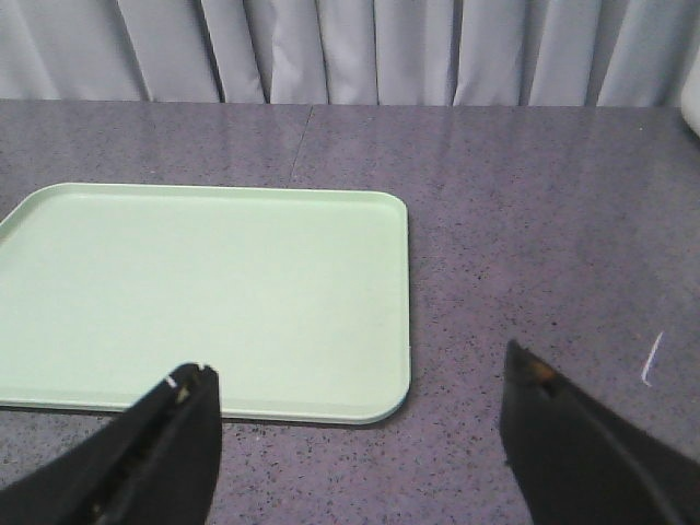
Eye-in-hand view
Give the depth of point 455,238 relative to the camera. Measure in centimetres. approximately 49.1 cm
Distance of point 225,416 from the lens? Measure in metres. approximately 0.340 m
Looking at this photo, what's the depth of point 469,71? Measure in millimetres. approximately 692 mm
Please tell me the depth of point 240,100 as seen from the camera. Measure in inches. approximately 29.9 in
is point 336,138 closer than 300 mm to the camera nope
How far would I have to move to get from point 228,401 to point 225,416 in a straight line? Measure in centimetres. approximately 1.3 cm
